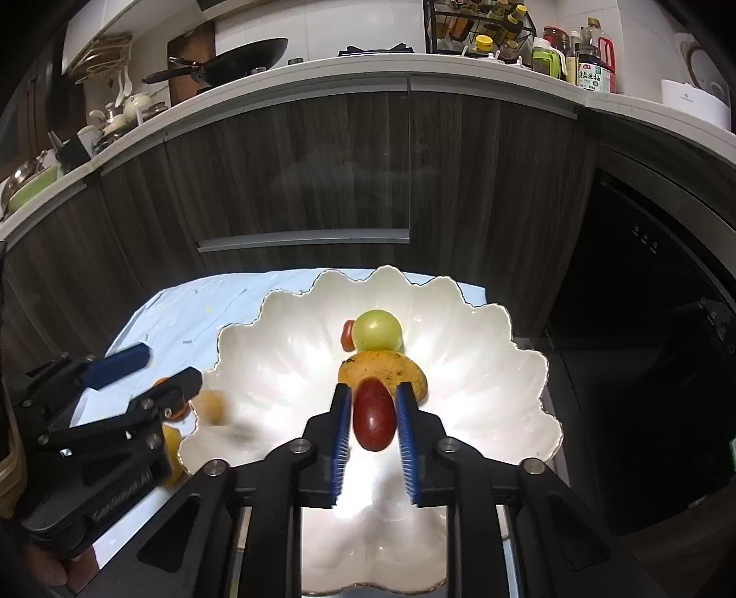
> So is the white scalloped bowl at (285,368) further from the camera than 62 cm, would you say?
no
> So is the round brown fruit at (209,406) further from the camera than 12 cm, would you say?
yes
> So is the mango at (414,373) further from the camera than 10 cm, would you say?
yes
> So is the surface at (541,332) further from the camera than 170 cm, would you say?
no
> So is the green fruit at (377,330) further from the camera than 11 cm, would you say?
yes
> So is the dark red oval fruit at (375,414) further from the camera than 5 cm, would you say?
yes
